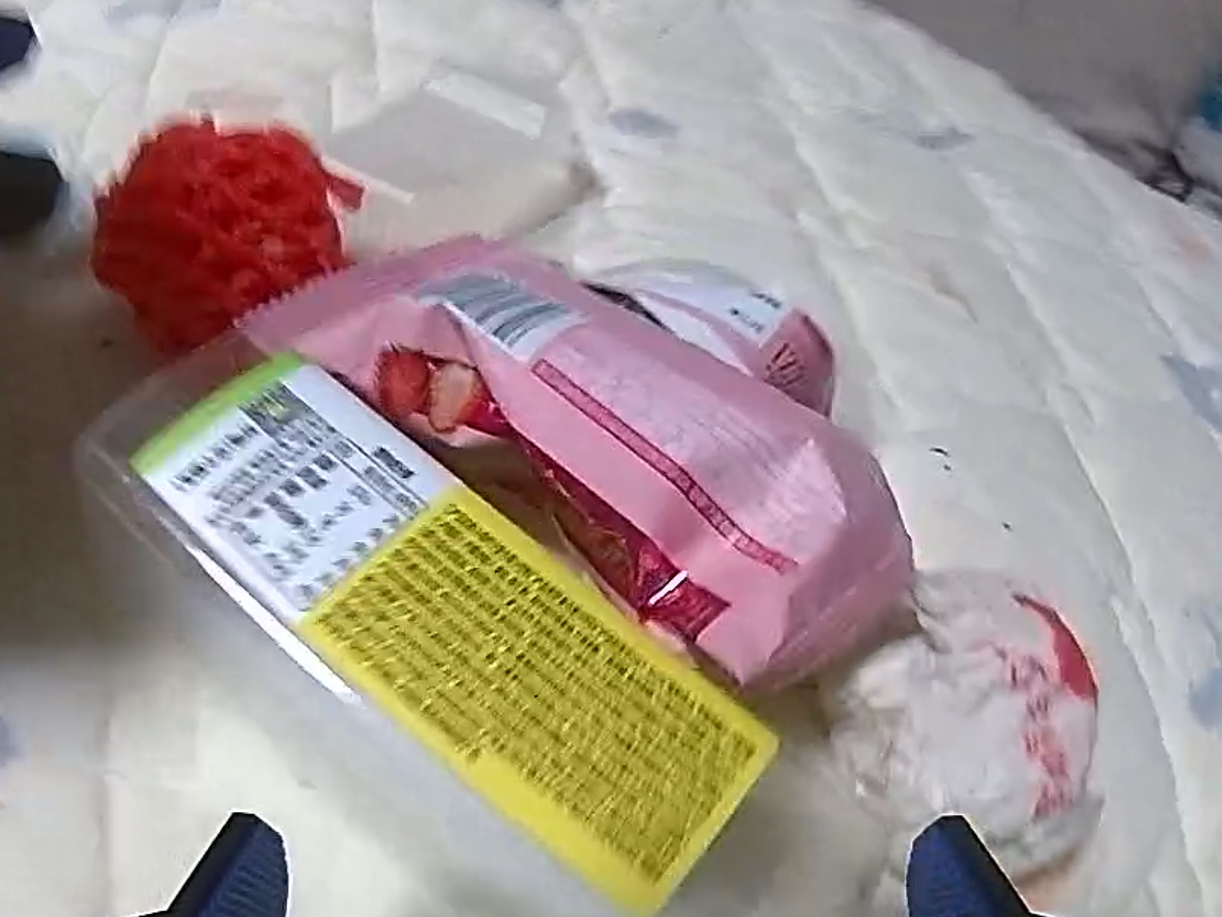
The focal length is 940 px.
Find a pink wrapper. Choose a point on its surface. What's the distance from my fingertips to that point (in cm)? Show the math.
Where the fingertips would meet: at (605, 835), depth ~ 12.9 cm
Pink wrapper: at (720, 507), depth ~ 14.8 cm
Forward = object depth - fingertip depth = 14.8 - 12.9 = 1.9 cm
Right of the fingertips ~ 1.8 cm
Down from the fingertips ~ -4.7 cm
Straight-line distance = sqrt(forward**2 + right**2 + down**2) = sqrt(1.9**2 + 1.8**2 + (-4.7)**2) = 5.4 cm
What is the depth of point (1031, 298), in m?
0.289
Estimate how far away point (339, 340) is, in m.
0.156
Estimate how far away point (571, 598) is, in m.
0.131
